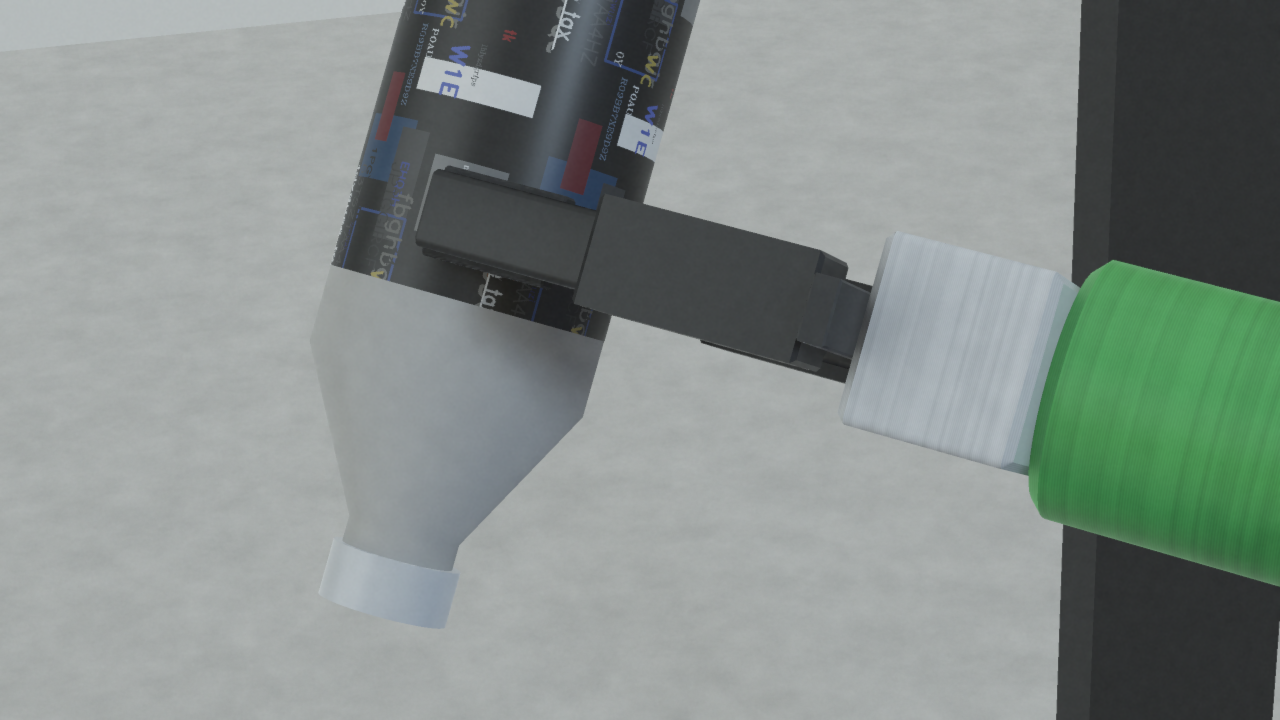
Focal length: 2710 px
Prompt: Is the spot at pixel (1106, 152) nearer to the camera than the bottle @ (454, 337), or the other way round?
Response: the bottle @ (454, 337)

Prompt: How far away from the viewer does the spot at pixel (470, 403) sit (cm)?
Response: about 58.8 cm

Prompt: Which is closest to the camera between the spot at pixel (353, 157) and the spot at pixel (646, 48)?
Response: the spot at pixel (646, 48)

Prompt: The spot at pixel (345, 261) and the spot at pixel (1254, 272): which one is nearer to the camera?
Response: the spot at pixel (345, 261)

